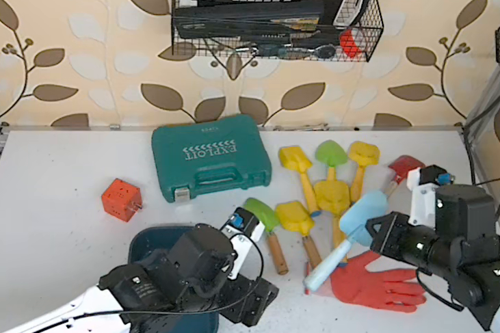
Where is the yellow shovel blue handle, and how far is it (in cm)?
(292, 157), 115.5 cm
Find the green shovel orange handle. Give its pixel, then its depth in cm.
(329, 153), 117.2 cm
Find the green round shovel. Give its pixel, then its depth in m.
(267, 215), 1.051 m
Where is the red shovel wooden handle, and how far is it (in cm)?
(403, 164), 114.1 cm
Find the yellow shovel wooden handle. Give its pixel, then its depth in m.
(364, 155), 1.155 m
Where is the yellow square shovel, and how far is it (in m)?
(293, 218), 1.026 m
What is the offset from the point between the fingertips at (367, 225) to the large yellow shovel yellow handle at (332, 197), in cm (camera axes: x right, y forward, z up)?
0.4, 23.4, 3.6
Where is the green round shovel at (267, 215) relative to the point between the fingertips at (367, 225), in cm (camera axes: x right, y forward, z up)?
-13.2, 23.2, 0.0
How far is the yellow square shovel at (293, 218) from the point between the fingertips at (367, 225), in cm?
22.2
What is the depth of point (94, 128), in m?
1.256
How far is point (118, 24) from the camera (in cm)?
104.3
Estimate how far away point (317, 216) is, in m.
1.062
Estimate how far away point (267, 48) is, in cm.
88.8
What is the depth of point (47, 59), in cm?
111.0
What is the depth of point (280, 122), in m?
1.254
